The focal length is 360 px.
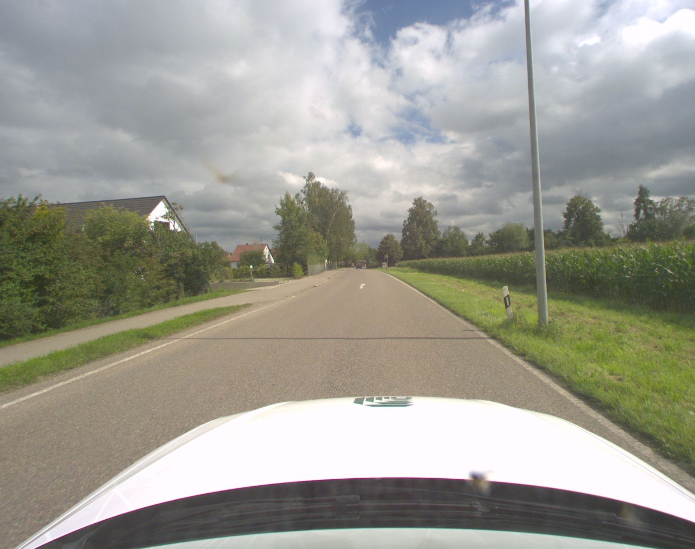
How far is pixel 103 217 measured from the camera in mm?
25903

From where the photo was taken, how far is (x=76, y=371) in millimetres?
5887

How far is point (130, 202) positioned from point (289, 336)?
3494 centimetres

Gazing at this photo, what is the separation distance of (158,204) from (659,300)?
1492 inches

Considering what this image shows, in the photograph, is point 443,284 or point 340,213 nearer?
point 443,284

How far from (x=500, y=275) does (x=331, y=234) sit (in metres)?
45.7

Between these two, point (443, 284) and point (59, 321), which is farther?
point (443, 284)

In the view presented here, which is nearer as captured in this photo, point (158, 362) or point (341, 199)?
point (158, 362)

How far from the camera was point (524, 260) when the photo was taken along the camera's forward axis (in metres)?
19.9

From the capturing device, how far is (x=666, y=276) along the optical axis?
32.3 ft

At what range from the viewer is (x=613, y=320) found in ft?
28.3

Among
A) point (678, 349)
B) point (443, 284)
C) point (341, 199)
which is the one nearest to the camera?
point (678, 349)

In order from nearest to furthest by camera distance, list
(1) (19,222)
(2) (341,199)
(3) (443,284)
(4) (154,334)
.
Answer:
(4) (154,334)
(1) (19,222)
(3) (443,284)
(2) (341,199)

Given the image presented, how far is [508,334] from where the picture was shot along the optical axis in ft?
22.4

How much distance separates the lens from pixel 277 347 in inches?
269

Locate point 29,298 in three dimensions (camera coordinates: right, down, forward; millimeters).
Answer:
(-9871, 704, 12129)

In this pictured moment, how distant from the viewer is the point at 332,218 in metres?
67.3

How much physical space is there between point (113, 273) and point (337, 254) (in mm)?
61726

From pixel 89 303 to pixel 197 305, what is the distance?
151 inches

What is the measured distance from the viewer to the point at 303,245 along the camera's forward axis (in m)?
42.0

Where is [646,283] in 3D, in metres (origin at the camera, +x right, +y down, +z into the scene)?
(9.63, 0.30, 10.63)

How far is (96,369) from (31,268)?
8988mm

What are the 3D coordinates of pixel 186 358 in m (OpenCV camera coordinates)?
(-2.65, 1.37, 6.28)
